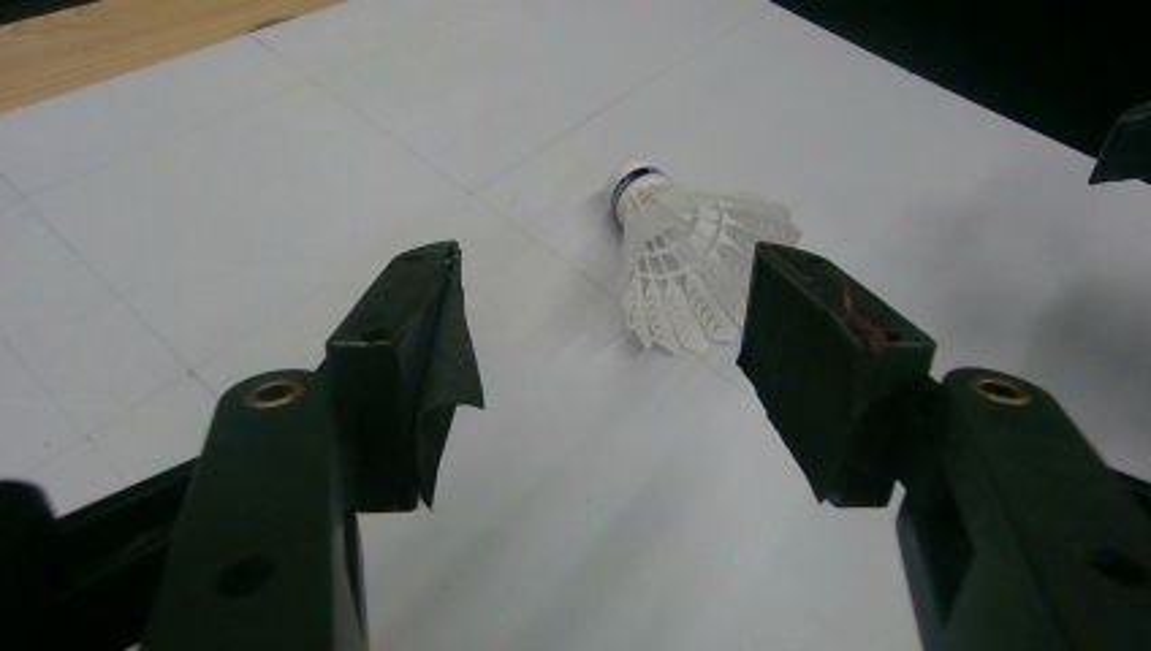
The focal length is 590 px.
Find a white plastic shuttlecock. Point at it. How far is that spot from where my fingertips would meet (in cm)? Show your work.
Where the fingertips would meet: at (602, 300), depth ~ 10.8 cm
White plastic shuttlecock: at (658, 204), depth ~ 21.1 cm
Ahead = object depth - fingertip depth = 21.1 - 10.8 = 10.3 cm
Right of the fingertips ~ 2.5 cm
Down from the fingertips ~ -3.9 cm
Total distance = sqrt(ahead**2 + right**2 + down**2) = sqrt(10.3**2 + 2.5**2 + (-3.9)**2) = 11.3 cm
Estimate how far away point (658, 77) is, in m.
0.32
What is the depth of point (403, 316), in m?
0.08
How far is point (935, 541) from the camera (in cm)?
7.0
